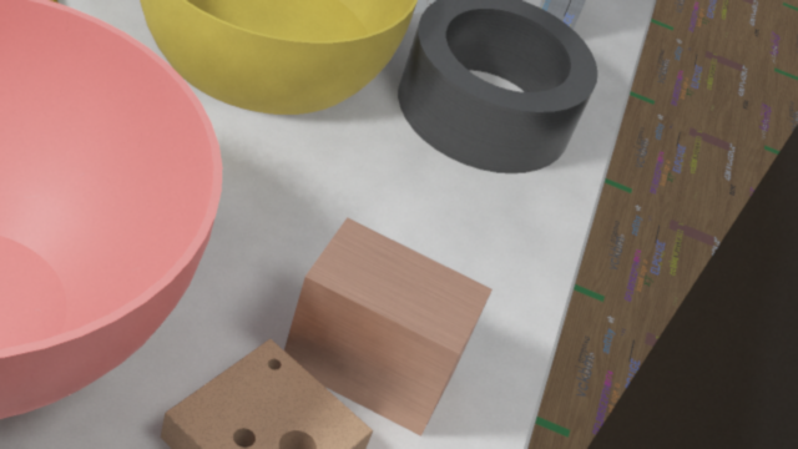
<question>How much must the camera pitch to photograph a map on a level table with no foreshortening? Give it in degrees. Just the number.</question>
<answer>46</answer>
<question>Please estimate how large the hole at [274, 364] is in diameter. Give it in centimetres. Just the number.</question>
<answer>0.6</answer>
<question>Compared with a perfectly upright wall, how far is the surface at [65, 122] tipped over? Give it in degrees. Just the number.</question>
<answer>27</answer>
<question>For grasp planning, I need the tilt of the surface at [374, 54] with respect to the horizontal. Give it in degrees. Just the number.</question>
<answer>86</answer>
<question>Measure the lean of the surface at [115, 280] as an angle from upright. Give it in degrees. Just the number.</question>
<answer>44</answer>
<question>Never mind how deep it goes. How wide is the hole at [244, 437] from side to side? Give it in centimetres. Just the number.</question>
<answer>1.0</answer>
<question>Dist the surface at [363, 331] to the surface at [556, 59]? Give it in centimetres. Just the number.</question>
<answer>26.8</answer>
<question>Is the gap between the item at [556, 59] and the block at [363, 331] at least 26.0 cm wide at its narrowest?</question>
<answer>no</answer>
